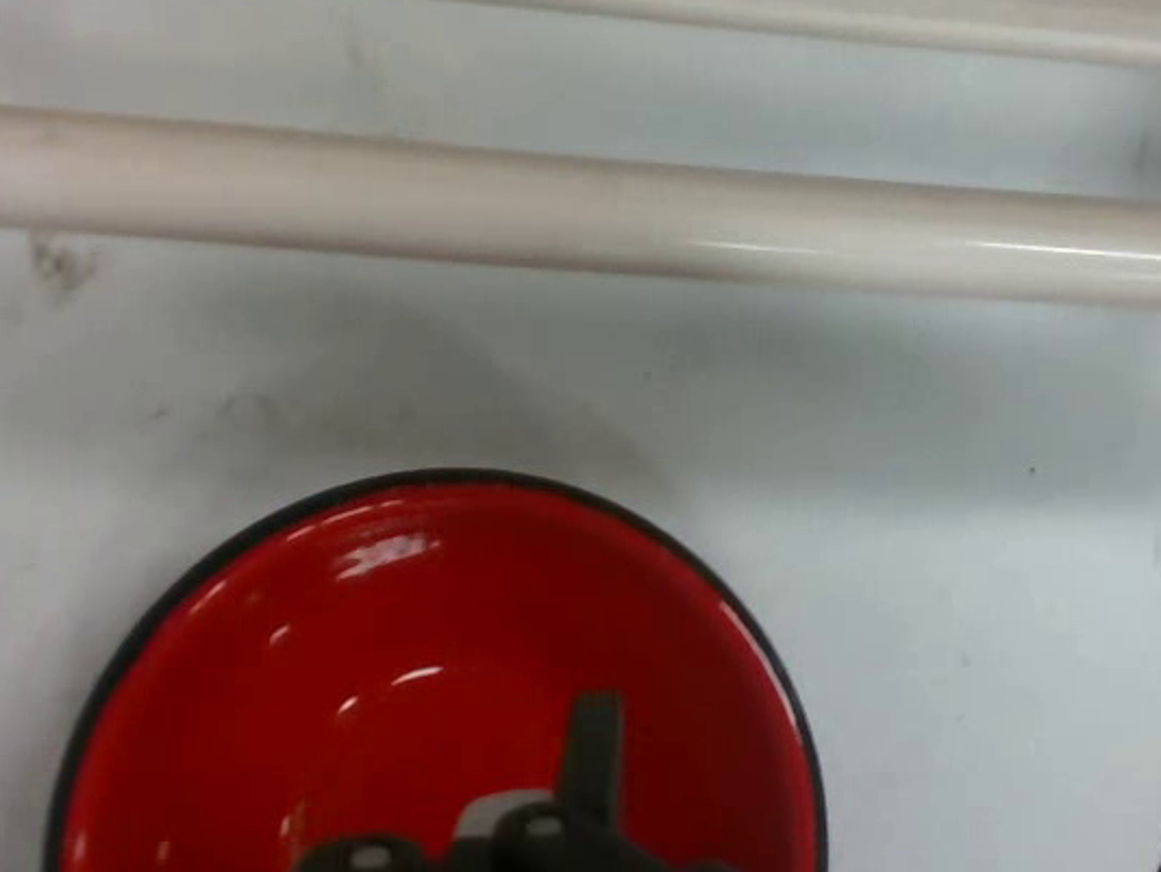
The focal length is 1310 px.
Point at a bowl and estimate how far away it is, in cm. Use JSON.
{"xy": [383, 709], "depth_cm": 32.0}
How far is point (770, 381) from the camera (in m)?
0.358
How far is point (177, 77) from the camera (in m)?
0.339
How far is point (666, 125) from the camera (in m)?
0.362
